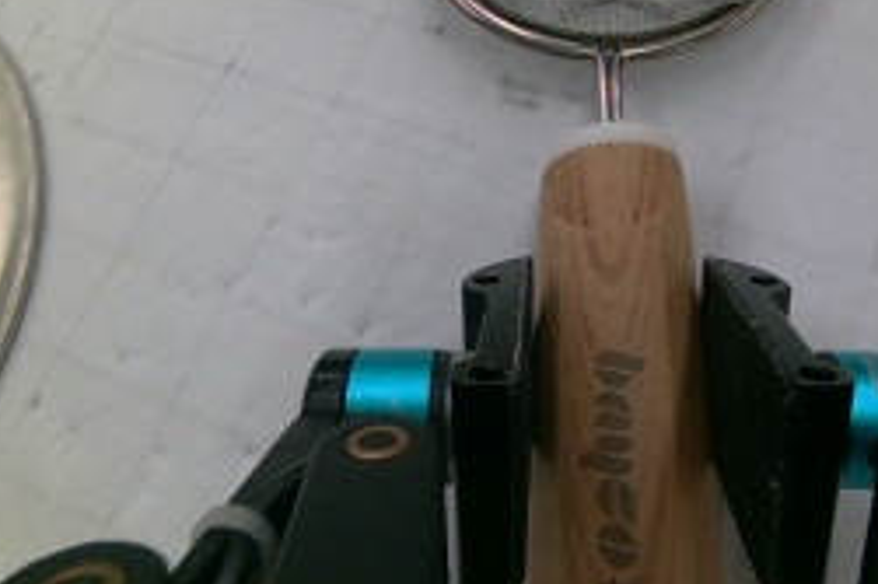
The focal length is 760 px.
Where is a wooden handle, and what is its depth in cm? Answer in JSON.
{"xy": [624, 540], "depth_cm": 7.7}
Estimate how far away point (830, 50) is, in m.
0.13
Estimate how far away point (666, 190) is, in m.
0.10
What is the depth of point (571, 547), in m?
0.08
